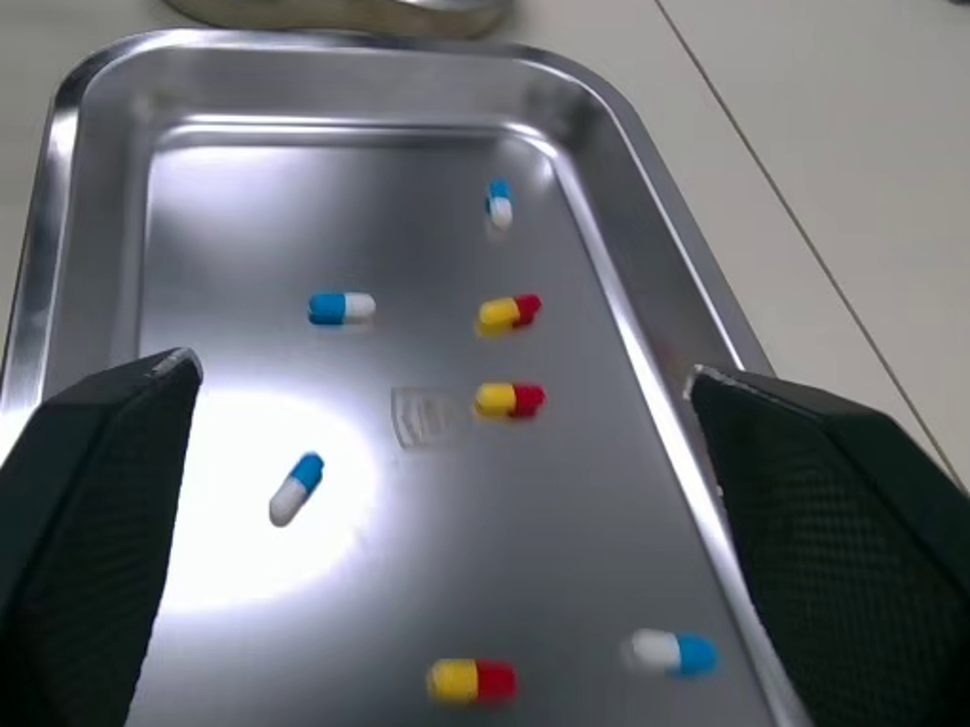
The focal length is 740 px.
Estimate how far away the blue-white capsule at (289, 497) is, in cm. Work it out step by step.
True span ≈ 2.1 cm
Edge pixels: (271, 522), (320, 457)
Span in pixels = sqrt((320 - 271)^2 + (522 - 457)^2) = 81 px
Distance = focal length * true span / span in pixels = 740 * 2.1 / 81 = 19.2 cm
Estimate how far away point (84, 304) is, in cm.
20.7
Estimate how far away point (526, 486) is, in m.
0.21
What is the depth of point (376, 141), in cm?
28.1
